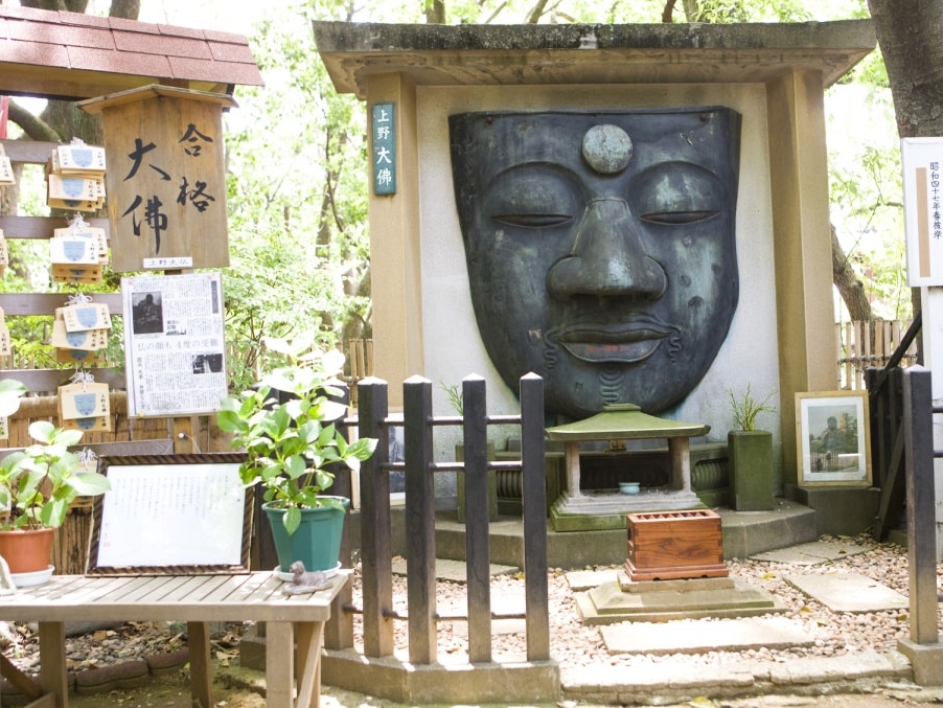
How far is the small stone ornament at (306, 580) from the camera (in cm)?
340.6
